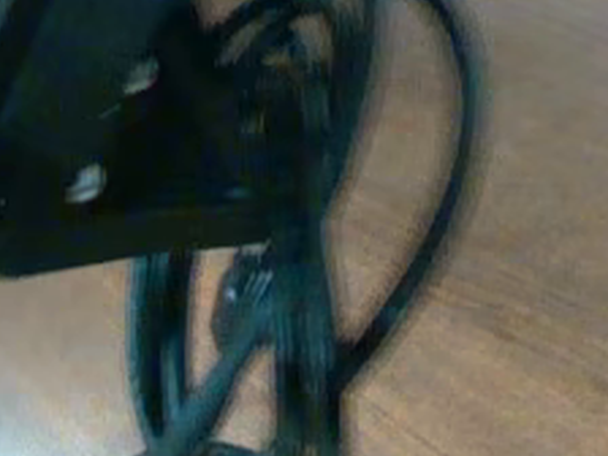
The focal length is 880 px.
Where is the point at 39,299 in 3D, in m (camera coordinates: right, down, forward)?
(-0.159, 0.044, 0.531)

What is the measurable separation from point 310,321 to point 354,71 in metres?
0.049

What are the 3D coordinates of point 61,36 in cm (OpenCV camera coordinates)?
(-3.0, -2.3, 11.0)

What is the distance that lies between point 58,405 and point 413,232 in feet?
0.701

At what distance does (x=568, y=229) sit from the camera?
43.6cm

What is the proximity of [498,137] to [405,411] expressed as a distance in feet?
0.560

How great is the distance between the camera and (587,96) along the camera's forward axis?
486mm

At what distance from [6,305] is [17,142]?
0.457 m

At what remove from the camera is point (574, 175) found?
0.456 meters

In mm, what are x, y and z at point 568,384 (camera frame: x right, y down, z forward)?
(117, 69, 386)

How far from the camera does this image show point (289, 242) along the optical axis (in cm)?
16.3

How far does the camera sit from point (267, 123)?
0.168 meters

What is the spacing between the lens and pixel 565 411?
1.242 ft

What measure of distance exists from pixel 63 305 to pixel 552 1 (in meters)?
0.348

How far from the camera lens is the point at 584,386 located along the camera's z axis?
1.254ft

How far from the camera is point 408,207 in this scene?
0.480m

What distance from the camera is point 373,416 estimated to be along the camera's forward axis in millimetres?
408
